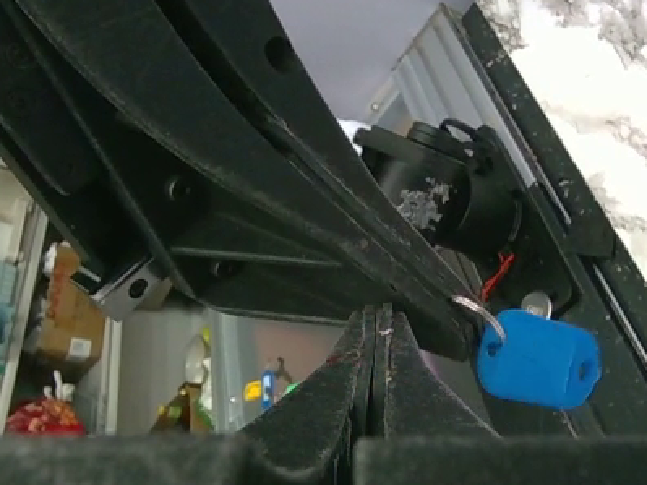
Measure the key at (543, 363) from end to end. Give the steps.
Actual size ≈ 3.0 cm
Opposite edges: (480, 345), (596, 379)
Size in pixels = √((596 - 480)² + (379 - 345)²) = 121 px
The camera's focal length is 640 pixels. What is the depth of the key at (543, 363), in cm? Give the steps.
Depth = focal length × actual size / size in pixels = 640 × 3.0 / 121 = 15.9 cm
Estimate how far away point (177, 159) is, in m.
0.154
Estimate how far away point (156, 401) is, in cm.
249.6
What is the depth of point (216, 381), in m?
0.893
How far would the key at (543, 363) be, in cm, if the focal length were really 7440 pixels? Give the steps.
Depth = focal length × actual size / size in pixels = 7440 × 3.0 / 121 = 184.5 cm
